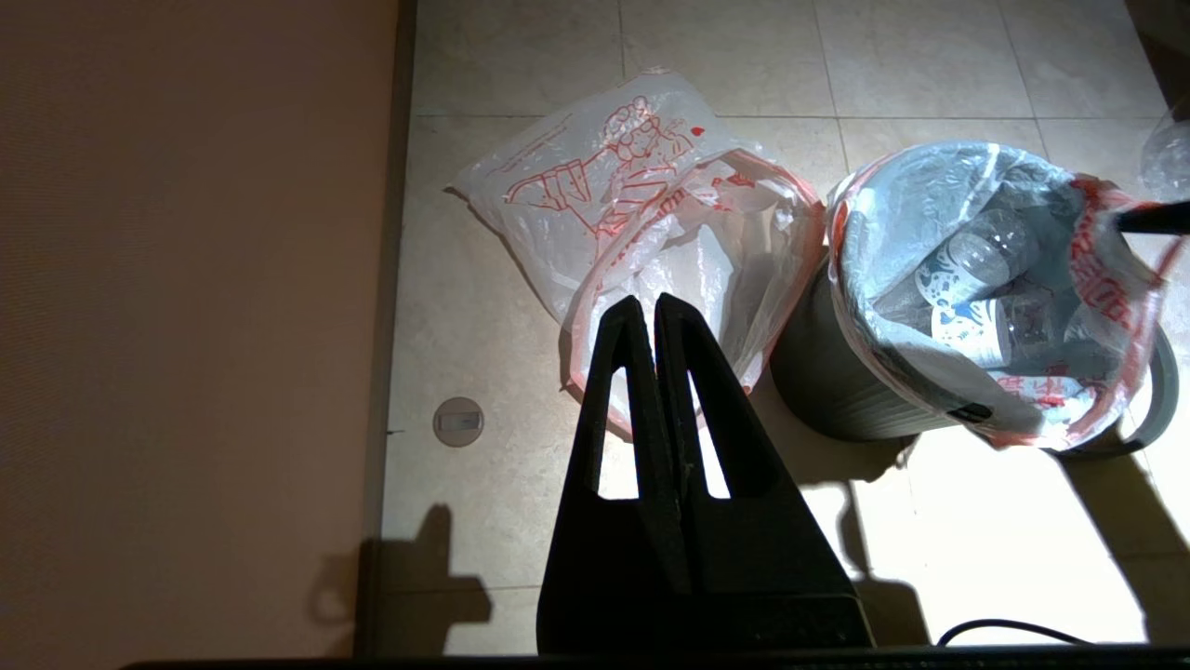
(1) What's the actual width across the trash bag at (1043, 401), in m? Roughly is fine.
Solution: 0.26
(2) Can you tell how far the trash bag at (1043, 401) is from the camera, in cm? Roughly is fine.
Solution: 47
